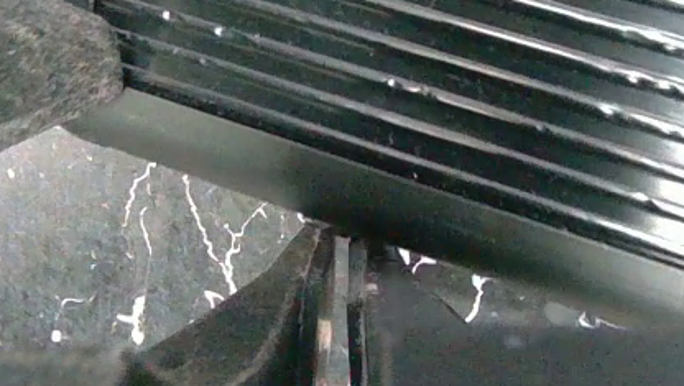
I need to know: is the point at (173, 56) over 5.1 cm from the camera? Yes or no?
yes

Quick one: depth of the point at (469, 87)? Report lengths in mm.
91 mm

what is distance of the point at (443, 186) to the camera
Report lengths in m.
0.10 m

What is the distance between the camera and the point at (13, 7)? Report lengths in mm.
86 mm

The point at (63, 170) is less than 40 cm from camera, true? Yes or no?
yes

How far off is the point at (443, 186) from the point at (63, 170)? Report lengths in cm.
14 cm

